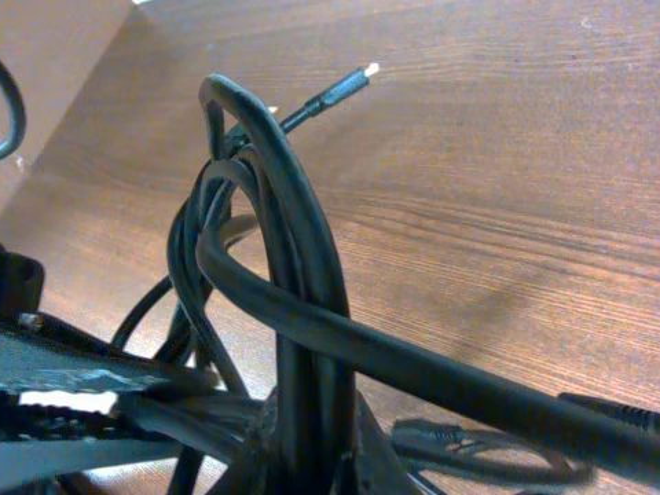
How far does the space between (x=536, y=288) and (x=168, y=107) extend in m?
0.588

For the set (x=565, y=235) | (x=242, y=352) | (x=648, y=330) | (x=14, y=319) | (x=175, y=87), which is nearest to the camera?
(x=14, y=319)

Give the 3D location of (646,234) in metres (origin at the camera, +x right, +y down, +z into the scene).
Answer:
(0.203, -0.008, 0.285)

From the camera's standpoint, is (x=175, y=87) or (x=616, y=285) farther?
(x=175, y=87)

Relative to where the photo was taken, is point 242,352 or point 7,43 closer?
point 242,352

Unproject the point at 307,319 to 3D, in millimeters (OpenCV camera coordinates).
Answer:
(-3, 11, 65)

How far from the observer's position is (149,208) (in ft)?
1.909

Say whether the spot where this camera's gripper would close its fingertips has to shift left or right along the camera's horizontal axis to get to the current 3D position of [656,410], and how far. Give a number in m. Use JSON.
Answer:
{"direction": "right", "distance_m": 0.182}

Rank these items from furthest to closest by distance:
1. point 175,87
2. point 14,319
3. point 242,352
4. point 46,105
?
point 46,105 > point 175,87 > point 242,352 > point 14,319

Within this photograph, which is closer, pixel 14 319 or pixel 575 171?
pixel 14 319

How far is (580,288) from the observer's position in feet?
0.955

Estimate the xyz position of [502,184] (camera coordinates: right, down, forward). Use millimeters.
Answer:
(135, -49, 349)

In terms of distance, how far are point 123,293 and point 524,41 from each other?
0.504 meters

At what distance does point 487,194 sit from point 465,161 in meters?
0.040

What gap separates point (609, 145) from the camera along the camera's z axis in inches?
12.64

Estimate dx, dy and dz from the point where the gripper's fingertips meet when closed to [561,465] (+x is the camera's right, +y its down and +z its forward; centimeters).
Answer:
(13.3, 8.9, 15.8)

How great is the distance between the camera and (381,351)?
0.207 ft

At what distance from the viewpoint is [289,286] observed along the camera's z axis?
0.236ft

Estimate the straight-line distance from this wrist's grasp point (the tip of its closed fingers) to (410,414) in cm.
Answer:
23.6

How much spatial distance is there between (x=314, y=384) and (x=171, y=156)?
0.606 meters

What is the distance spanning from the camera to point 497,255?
32.7 centimetres

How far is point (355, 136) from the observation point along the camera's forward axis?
45.1 cm

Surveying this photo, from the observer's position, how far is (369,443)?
0.068m

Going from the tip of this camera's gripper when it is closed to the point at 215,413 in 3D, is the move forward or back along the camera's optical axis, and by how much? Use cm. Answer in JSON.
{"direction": "forward", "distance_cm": 2.2}

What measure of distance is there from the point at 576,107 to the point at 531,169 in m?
0.061

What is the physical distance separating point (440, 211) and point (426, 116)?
105 mm

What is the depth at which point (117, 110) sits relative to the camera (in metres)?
0.761
